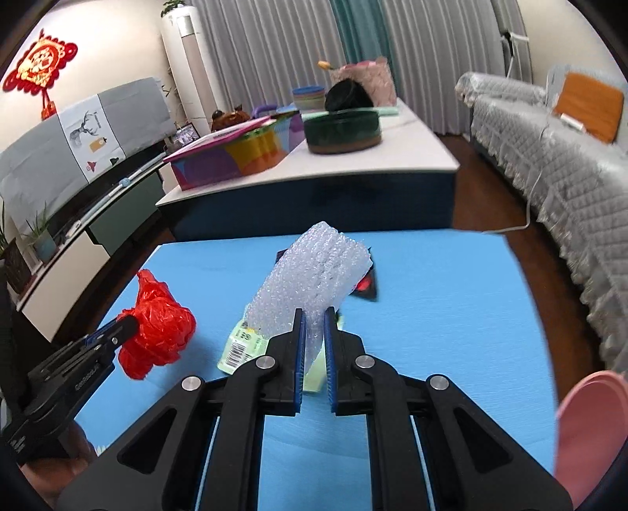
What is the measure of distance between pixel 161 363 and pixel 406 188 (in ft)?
1.184

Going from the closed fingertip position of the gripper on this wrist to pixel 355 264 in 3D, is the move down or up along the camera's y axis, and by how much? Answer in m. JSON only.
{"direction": "up", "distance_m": 0.033}

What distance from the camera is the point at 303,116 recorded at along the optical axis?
0.684 m

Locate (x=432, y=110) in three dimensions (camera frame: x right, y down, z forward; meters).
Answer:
(1.006, -1.254, 1.586)

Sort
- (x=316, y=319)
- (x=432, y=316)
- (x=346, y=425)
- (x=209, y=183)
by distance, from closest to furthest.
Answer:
1. (x=316, y=319)
2. (x=346, y=425)
3. (x=432, y=316)
4. (x=209, y=183)

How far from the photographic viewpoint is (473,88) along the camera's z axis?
0.979 meters

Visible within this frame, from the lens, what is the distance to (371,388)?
0.066 meters

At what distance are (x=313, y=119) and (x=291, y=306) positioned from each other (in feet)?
1.390

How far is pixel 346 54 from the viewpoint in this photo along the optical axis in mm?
1430

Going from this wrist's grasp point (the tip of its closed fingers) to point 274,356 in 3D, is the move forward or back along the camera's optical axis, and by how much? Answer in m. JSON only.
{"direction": "back", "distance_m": 0.046}

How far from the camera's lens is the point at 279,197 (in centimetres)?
37.0

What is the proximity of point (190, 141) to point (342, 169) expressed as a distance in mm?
1713

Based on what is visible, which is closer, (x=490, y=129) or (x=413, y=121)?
(x=413, y=121)

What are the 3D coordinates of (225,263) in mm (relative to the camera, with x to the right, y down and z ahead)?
(-149, 8, 388)

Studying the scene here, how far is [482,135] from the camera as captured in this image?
1032 millimetres

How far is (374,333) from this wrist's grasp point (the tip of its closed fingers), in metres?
0.131

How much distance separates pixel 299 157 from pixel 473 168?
126.9 cm

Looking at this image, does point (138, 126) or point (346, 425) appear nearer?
point (346, 425)

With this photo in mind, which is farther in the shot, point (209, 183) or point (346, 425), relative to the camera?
point (209, 183)

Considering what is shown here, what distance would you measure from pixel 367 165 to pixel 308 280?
0.821 ft

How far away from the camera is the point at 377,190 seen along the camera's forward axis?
1.053 feet

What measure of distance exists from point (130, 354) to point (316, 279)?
19.2cm

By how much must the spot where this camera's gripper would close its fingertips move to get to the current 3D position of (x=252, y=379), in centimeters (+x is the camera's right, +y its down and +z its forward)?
(-2.0, 0.1, -6.2)

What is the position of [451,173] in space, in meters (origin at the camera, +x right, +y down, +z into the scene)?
(0.187, -0.114, 0.275)

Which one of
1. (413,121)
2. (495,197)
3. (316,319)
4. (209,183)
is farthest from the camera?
(495,197)

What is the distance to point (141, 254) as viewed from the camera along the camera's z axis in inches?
48.59

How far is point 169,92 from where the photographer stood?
1384mm
